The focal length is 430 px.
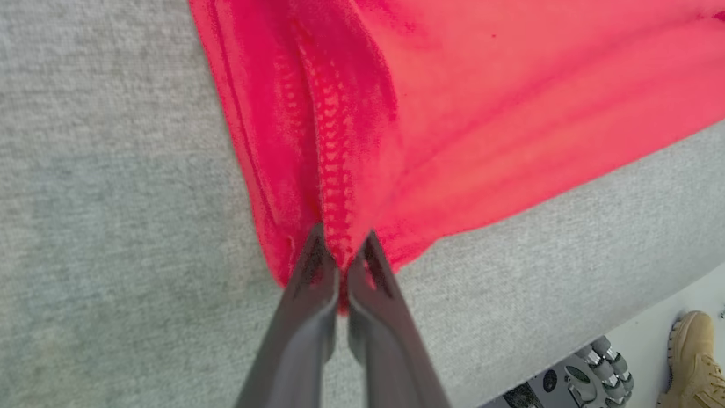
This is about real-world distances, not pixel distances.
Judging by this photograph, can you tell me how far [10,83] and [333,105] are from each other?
0.220 feet

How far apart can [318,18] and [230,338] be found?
0.082 meters

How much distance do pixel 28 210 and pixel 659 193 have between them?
0.243 metres

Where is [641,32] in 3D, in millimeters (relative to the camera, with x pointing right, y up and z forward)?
(118, 73, 188)

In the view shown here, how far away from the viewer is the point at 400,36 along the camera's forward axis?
0.400 ft

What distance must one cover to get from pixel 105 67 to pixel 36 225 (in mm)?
35

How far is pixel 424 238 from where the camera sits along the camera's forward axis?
0.135 meters

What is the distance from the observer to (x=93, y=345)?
89 millimetres

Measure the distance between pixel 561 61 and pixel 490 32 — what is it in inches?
1.45

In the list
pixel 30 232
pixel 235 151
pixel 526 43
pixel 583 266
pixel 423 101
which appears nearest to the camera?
pixel 30 232

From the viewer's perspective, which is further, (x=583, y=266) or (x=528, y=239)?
(x=583, y=266)

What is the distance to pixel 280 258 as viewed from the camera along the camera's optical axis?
4.24 inches

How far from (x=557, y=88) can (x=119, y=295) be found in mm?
159

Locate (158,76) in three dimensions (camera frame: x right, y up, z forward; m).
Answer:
(-0.044, 0.028, 0.090)

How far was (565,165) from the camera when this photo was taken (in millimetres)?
171

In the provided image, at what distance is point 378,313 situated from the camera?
7.7 centimetres

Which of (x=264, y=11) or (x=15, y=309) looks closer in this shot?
(x=15, y=309)

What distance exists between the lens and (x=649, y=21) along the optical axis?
187 mm

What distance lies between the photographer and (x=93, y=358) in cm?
8.9

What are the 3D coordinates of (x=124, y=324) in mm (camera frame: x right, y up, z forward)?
(-54, -27, 92)

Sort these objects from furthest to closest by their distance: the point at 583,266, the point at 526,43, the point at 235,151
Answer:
the point at 583,266
the point at 526,43
the point at 235,151

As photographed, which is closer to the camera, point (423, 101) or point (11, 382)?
point (11, 382)

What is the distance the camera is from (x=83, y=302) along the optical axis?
8.7 cm
